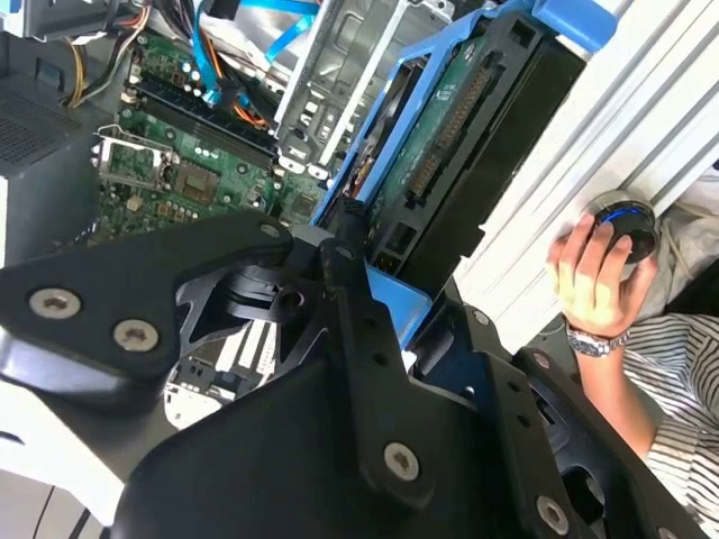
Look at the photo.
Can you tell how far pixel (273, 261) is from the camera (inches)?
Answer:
Roughly 4.2 in from the viewpoint.
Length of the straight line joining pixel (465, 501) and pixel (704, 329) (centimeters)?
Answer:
approx 86.2 cm
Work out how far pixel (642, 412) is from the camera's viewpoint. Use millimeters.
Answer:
Close to 634 mm.
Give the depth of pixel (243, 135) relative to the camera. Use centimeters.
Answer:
Around 41.9 cm.
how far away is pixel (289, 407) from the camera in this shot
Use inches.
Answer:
2.8 in.
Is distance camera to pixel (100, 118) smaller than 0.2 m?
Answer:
No
